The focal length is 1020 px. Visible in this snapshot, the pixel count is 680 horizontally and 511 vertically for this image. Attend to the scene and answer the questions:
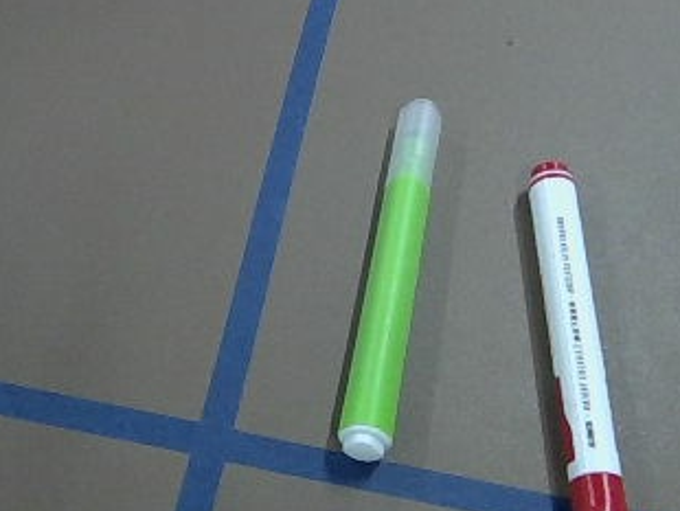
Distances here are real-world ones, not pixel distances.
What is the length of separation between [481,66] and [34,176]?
6.63 inches

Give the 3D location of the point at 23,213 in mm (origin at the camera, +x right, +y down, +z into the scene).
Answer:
(-102, -13, 328)

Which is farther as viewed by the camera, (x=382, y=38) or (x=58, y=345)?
(x=382, y=38)

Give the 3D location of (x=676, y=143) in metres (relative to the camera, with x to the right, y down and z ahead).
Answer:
(0.124, -0.041, 0.374)

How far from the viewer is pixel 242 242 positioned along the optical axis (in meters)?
0.33

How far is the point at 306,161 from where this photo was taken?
352 millimetres

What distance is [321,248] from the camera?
1.091 feet

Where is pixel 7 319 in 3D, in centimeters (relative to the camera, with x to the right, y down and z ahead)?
(-10.0, 1.9, 30.6)

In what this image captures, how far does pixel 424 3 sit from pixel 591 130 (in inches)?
3.33

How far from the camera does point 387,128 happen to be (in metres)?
0.36

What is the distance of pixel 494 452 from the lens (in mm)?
298

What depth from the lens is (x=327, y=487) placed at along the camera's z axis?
0.29 metres

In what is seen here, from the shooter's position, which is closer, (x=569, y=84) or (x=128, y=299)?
(x=128, y=299)

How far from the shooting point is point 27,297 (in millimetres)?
311

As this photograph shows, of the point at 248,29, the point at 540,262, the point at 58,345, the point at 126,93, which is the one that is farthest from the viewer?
the point at 248,29

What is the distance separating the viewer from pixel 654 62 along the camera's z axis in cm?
39.7

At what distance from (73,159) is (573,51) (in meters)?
0.19

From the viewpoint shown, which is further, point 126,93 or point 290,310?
point 126,93

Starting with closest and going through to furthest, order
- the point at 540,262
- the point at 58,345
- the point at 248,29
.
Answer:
the point at 58,345, the point at 540,262, the point at 248,29

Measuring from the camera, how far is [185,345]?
308mm

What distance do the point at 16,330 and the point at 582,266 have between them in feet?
0.58

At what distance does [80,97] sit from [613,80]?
0.20m

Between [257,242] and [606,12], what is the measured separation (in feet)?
0.59
